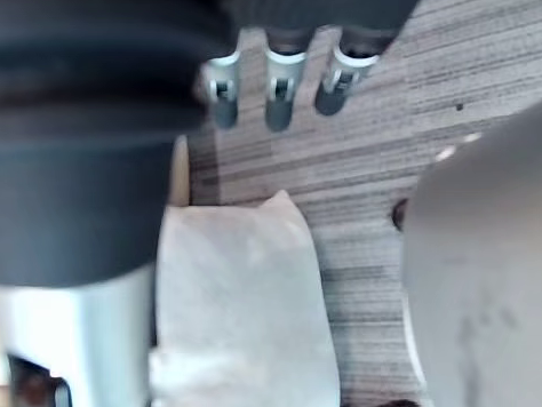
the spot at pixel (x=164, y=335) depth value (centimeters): 32.1
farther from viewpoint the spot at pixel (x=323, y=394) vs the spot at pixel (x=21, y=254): spot at pixel (x=323, y=394)
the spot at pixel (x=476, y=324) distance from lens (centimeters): 10.8
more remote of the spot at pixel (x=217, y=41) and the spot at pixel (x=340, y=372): spot at pixel (x=340, y=372)
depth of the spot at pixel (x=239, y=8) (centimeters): 6.2
